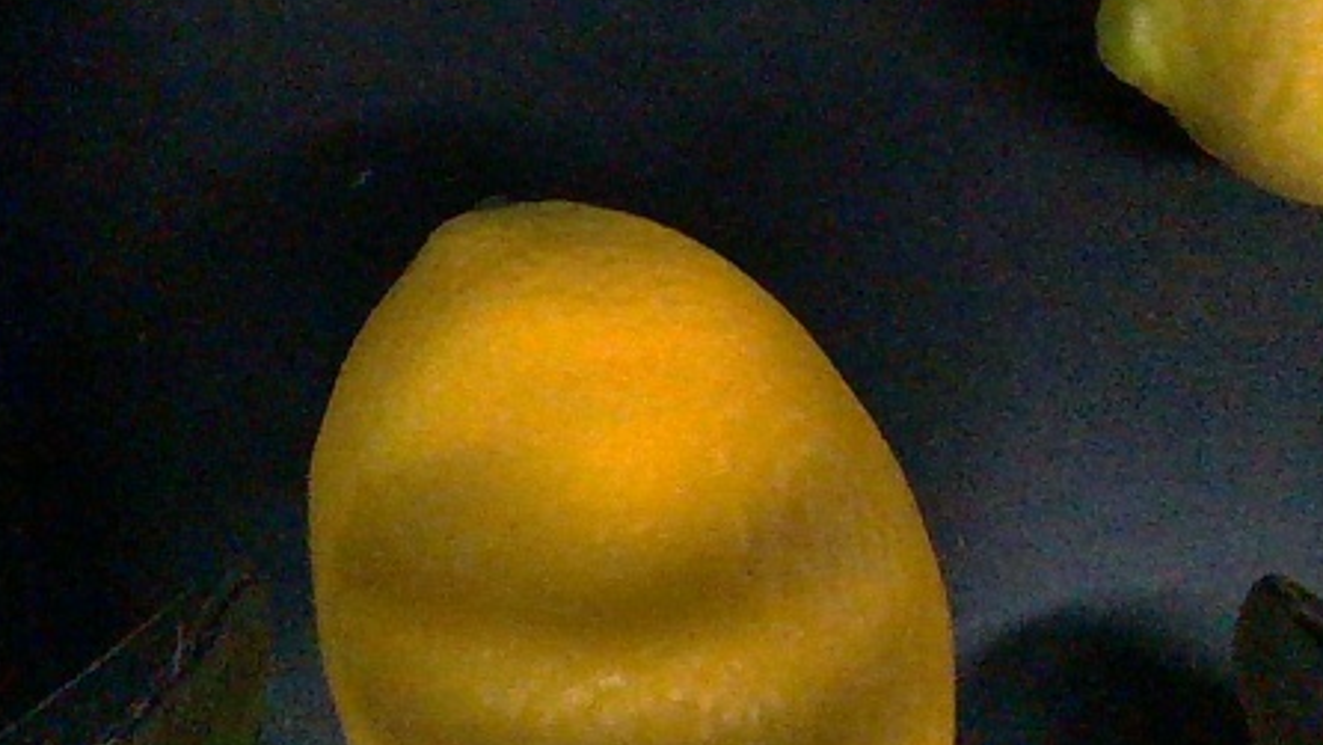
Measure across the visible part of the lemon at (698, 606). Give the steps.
Physical span ≈ 6.2 cm
Edges: (319, 646), (941, 581)
Apparent span = sqrt((941 - 319)^2 + (646 - 581)^2) = 625 px
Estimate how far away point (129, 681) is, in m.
0.082
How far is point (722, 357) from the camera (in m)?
0.111
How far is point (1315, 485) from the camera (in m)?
0.150
